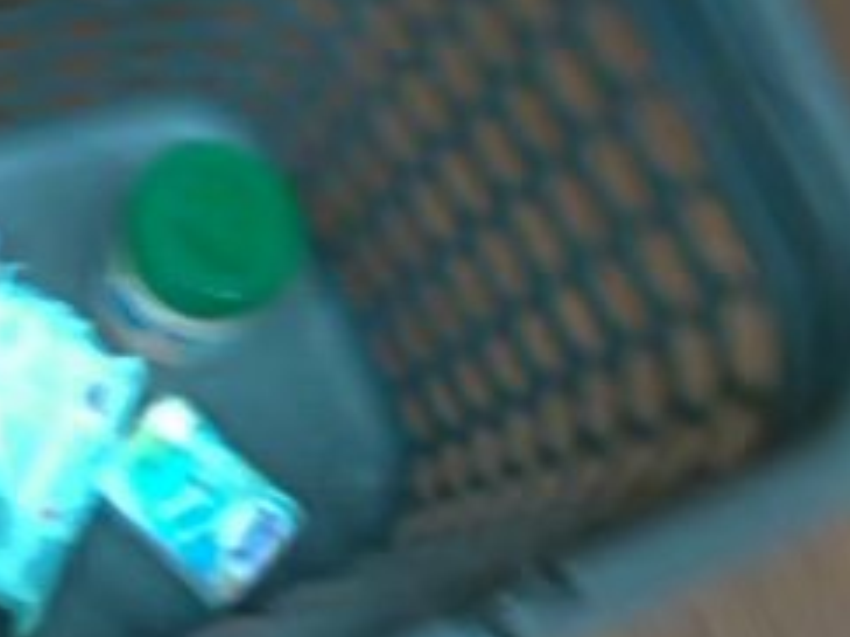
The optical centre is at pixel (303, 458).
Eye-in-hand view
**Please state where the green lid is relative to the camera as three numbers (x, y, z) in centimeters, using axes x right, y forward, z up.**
(-3.4, 43.1, 9.0)

